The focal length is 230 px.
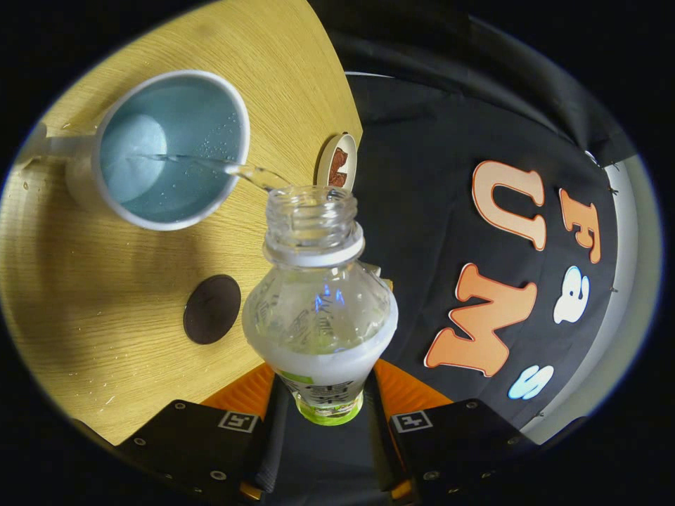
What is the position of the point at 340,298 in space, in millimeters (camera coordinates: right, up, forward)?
(1, -18, 77)

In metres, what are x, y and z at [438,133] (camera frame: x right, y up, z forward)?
(0.372, 0.506, 0.679)

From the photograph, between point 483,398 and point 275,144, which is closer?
point 275,144

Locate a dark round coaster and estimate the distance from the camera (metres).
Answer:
[212, 309], 0.256 metres

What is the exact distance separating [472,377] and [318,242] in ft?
2.65

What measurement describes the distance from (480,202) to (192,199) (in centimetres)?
76.2

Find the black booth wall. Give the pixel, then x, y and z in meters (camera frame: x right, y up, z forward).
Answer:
(434, 211), at (0.296, 0.148, 0.650)

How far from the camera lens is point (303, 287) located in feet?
0.25

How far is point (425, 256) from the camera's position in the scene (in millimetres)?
636

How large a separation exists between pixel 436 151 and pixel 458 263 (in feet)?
1.45

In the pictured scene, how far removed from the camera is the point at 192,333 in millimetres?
221

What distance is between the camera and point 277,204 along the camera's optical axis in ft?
0.22

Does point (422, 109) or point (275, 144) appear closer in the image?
point (275, 144)

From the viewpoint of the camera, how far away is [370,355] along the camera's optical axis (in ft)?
0.25

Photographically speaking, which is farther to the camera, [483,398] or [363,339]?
[483,398]

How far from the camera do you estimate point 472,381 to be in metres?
0.55

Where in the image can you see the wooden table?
(84, 295)

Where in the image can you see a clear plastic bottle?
[319,309]

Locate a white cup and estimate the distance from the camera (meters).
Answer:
(171, 151), 0.122 meters

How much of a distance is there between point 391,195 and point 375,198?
52 millimetres

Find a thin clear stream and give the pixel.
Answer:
(223, 168)

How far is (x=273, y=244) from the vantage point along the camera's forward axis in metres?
0.07

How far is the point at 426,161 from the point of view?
676 mm
